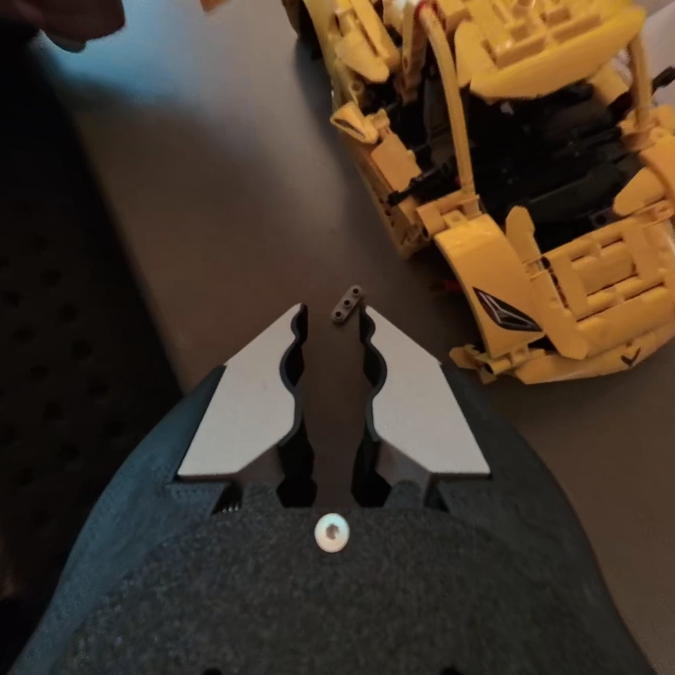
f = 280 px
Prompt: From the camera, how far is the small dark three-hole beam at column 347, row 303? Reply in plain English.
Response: The small dark three-hole beam at column 347, row 303 appears at a camera distance of 0.159 m.

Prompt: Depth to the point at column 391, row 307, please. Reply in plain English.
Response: Along the camera's viewing axis, the point at column 391, row 307 is 0.160 m out.

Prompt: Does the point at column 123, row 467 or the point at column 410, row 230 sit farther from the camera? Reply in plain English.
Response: Between the point at column 123, row 467 and the point at column 410, row 230, the object deeper in the scene is the point at column 410, row 230.

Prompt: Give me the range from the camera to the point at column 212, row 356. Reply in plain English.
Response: The point at column 212, row 356 appears at a camera distance of 0.159 m.

